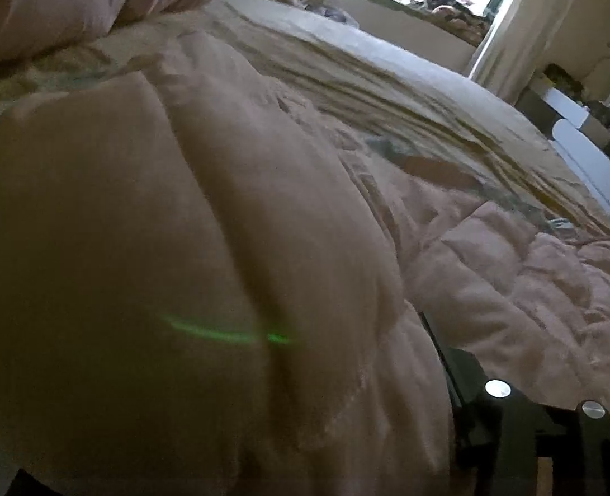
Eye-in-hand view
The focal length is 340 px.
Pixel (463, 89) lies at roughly 1.1 m from the camera.
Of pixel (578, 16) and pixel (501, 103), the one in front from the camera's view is pixel (501, 103).
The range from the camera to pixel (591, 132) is 1.6 m.
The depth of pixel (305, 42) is 0.8 m.
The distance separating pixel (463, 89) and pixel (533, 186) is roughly 0.7 m.
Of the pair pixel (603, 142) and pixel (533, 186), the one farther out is pixel (603, 142).
